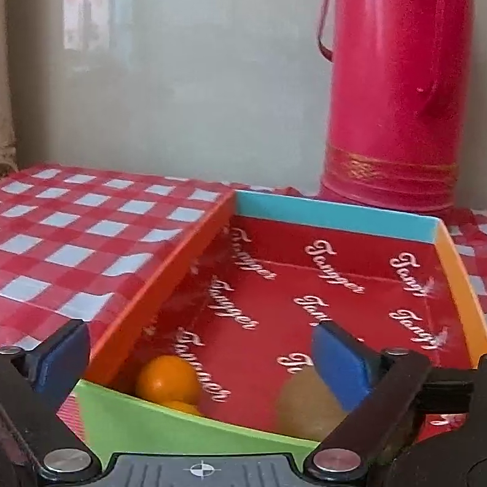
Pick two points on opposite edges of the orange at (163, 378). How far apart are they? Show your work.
Actual span ≈ 2.9 cm
Edge pixels: (138, 374), (200, 386)
Apparent span = √((200 − 138)² + (386 − 374)²) = 63 px
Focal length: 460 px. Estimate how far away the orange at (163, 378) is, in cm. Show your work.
Depth = focal length × actual span ÷ apparent span = 460 × 2.9 ÷ 63 = 21.2 cm
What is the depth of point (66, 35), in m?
0.606
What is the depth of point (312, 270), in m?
0.351
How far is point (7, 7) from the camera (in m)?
0.620
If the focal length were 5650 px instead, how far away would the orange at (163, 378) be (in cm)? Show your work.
Depth = focal length × actual span ÷ apparent span = 5650 × 2.9 ÷ 63 = 260.1 cm
